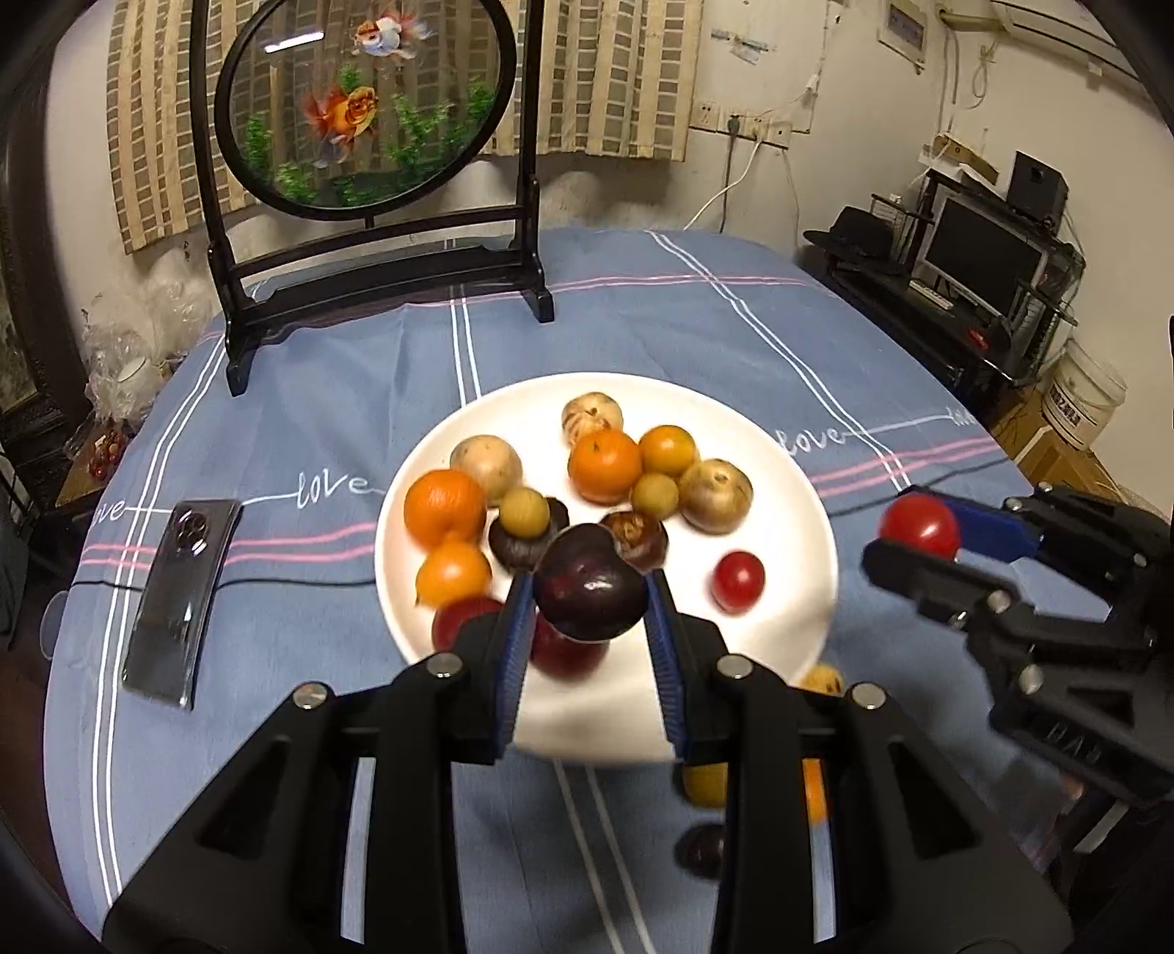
(1) Taking x as the pixel column, increasing rightward, which object would argmax over x return: the dark purple plum or the tomato @ x=919, y=527?
[A] the tomato
[B] the dark purple plum
Solution: [A]
(2) If the arms must not cross, with one working from the image's left and the other from its right, which object goes to the left arm, the tomato @ x=919, y=527 or the dark purple plum?
[A] the tomato
[B] the dark purple plum
Solution: [B]
